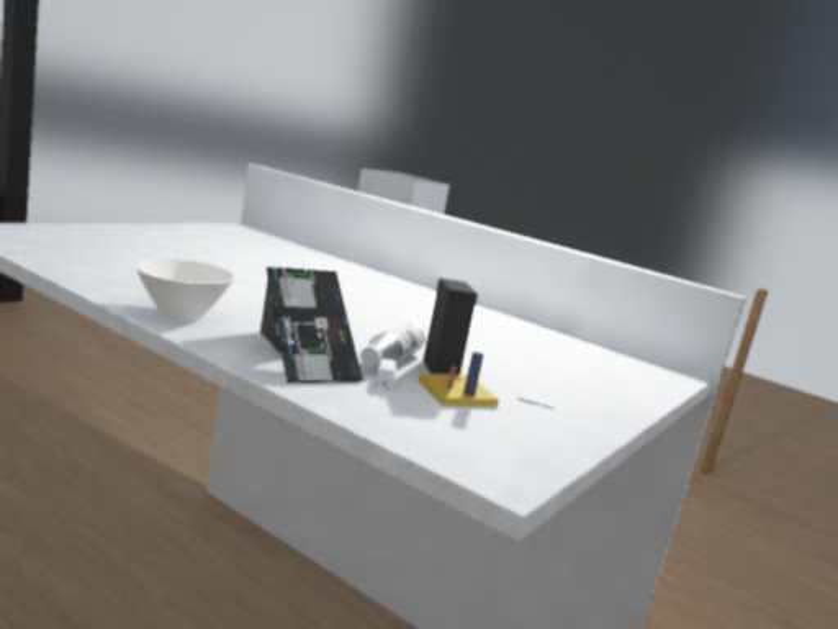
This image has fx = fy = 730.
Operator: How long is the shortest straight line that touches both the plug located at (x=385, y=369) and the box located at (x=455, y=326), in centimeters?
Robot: 7 centimeters.
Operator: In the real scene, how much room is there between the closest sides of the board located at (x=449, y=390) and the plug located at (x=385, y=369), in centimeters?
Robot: 4 centimeters.
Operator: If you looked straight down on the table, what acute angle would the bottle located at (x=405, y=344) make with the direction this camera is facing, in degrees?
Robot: 21 deg.
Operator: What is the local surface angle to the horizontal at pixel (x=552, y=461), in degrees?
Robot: 0 deg.
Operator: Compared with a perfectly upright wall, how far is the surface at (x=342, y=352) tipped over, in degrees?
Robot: 49 deg.
